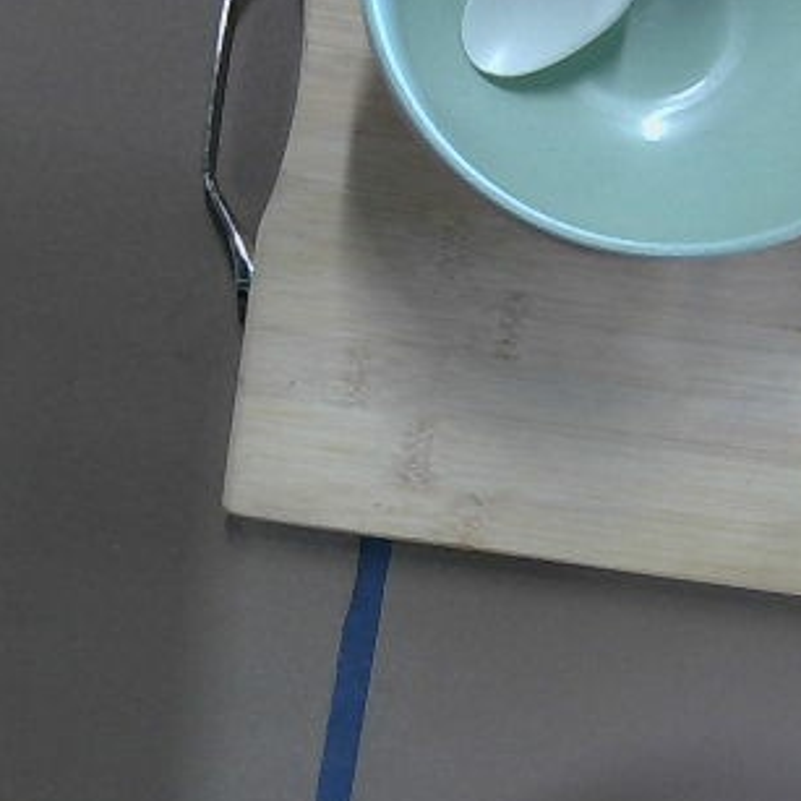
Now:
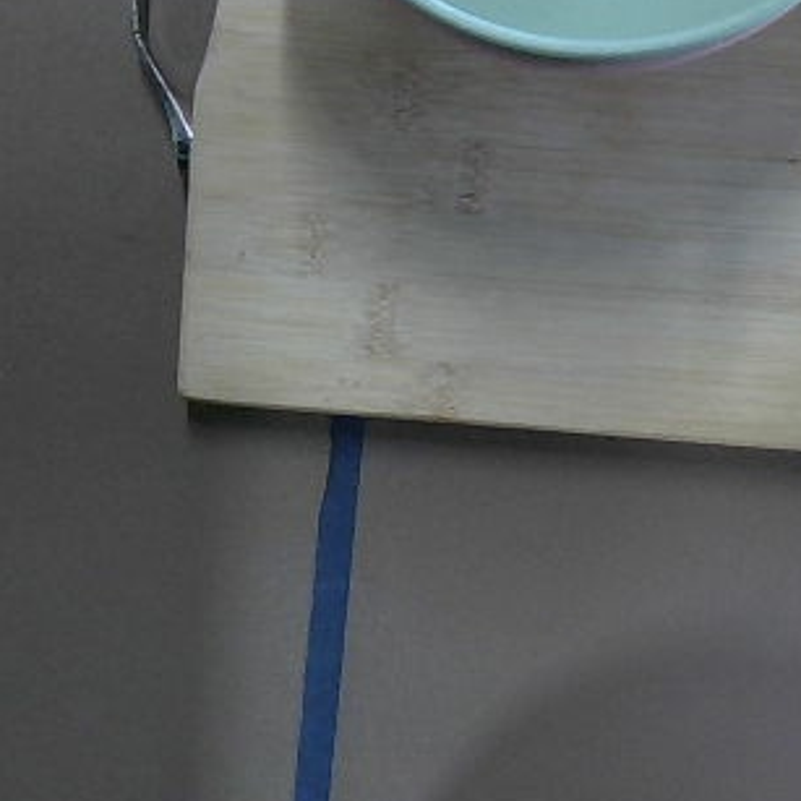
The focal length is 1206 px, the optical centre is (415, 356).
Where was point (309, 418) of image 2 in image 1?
[341, 537]
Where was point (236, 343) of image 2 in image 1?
[280, 464]
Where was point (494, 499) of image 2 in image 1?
[509, 623]
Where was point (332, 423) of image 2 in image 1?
[362, 542]
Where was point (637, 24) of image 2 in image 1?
[681, 220]
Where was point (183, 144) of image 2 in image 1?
[244, 277]
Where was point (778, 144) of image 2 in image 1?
[791, 314]
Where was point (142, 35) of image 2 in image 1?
[211, 173]
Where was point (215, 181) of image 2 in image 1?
[271, 314]
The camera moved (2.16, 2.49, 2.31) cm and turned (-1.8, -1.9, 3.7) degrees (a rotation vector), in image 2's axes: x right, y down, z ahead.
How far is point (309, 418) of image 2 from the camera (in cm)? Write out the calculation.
Match in image 1: (341, 537)
Lens distortion: small
With the camera's turn undone = (341, 537) rotated by (1.8, 1.9, -3.7) degrees = (392, 501)
Shift in x = 392 − 309 = 83 px
Pixels from centre = 392 − 415 = -23 px
Depth = (focal length × move right − pixels from centre × move ahead) / shift = (1206 × 2.16 − (-23) × 2.31) / 83 = (2604.96 − (-53.13)) / 83 = 2658.09 / 83 = 32.0 cm
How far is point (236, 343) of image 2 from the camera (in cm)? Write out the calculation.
Match in image 1: (280, 464)
Lens distortion: small
With the camera's turn undone = (280, 464) rotated by (1.8, 1.9, -3.7) degrees = (327, 433)
Shift in x = 327 − 236 = 91 px
Pixels from centre = 327 − 415 = -88 px
Depth = (focal length × move right − pixels from centre × move ahead) / shift = (1206 × 2.16 − (-88) × 2.31) / 91 = (2604.96 − (-203.28)) / 91 = 2808.24 / 91 = 30.9 cm
